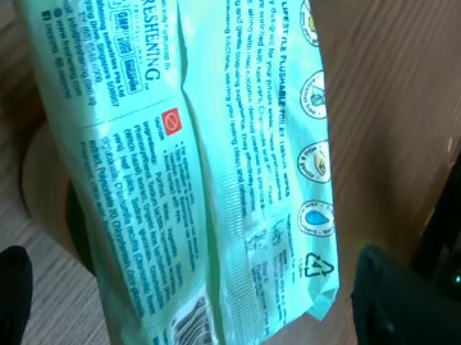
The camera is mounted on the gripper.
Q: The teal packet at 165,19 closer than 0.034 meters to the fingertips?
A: no
